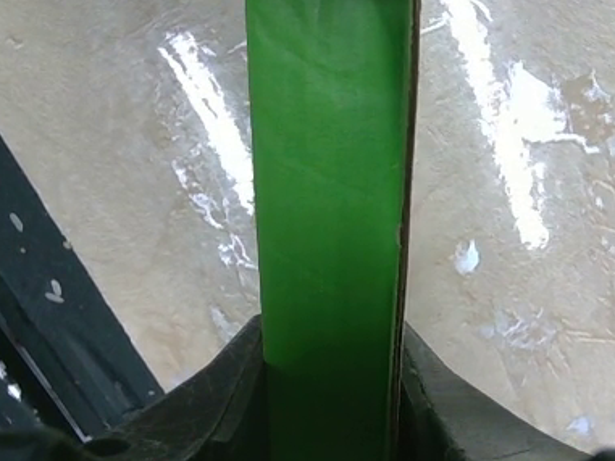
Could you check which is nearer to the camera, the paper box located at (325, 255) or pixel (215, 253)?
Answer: The paper box located at (325, 255).
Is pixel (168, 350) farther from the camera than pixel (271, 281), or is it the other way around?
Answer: Pixel (168, 350).
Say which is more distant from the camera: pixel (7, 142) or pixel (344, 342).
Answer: Pixel (7, 142).
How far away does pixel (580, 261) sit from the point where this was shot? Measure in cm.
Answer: 19.0 cm.
